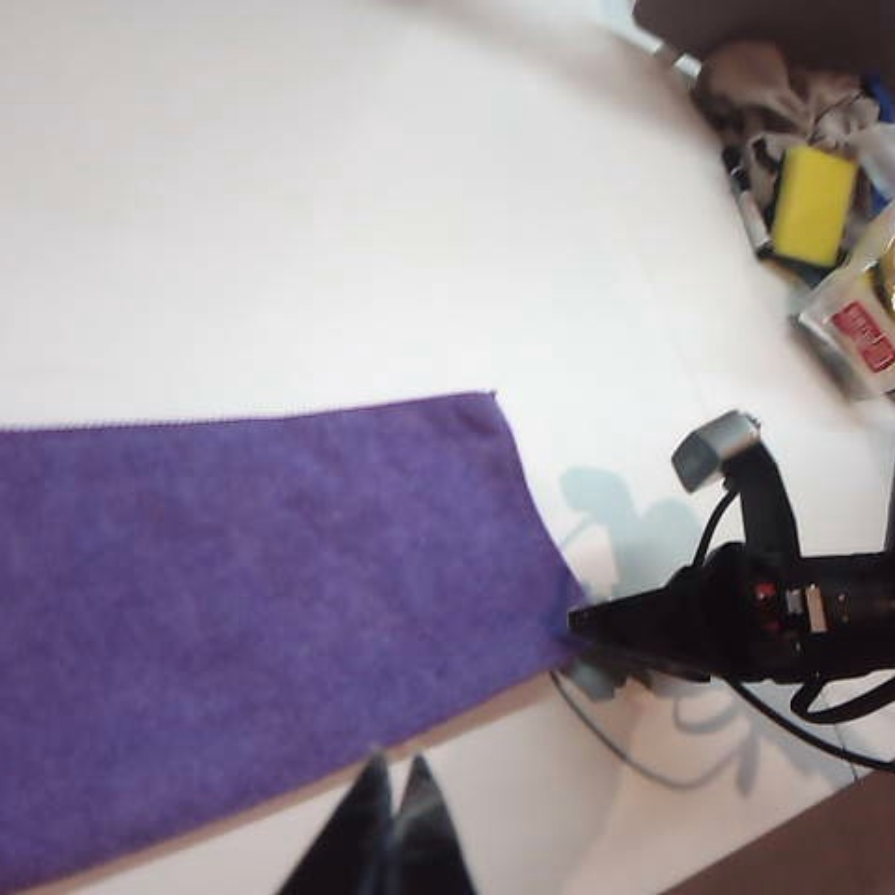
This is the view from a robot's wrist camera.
How far is the cloth at (137, 629) in front of your fingers, counting only the direction they point? (in inches) Tell me briefly.
About 6.2 inches along the axis.

Tell me the sideways distance I'd have to cover to line up with the cloth at (137, 629). (in inches) Tell me briefly.
Approximately 4.3 inches to the left.

